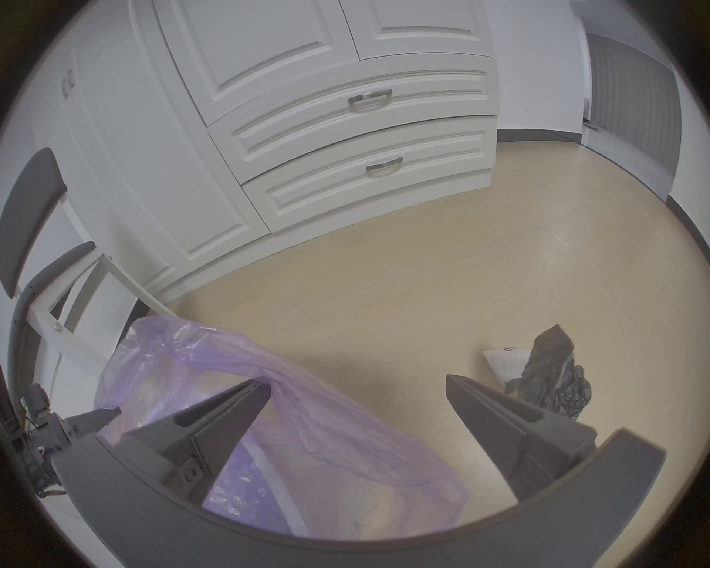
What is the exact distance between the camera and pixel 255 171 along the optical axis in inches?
17.02

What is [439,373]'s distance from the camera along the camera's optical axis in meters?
0.29

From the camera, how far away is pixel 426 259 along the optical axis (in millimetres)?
451

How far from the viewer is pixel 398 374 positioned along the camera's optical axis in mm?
307

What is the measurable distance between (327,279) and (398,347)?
259 mm

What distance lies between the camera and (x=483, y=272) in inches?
14.94

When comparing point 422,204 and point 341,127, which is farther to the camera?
point 422,204

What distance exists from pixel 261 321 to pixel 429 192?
64.6 centimetres

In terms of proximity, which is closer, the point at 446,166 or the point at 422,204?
the point at 446,166

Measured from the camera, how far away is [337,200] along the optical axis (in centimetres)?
54.9

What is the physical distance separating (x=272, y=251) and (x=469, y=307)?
0.63 meters

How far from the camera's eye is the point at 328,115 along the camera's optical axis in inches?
14.37

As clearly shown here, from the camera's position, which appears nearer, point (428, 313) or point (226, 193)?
point (428, 313)

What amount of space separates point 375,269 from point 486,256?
27.5 centimetres

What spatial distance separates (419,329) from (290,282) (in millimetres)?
375

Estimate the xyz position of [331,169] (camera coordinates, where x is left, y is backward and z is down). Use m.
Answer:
(0.065, -0.474, -0.315)

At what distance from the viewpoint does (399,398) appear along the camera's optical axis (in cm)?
28.2

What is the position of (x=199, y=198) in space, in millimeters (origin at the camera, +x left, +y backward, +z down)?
(459, -440, -256)

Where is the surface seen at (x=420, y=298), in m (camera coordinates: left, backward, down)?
(-0.136, -0.389, 0.029)

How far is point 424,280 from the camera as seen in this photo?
16.29 inches

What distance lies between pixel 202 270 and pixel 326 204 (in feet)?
1.84

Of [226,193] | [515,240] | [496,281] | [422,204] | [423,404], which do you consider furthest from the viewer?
[422,204]

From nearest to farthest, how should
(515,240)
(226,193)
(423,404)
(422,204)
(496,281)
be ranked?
1. (423,404)
2. (496,281)
3. (515,240)
4. (226,193)
5. (422,204)
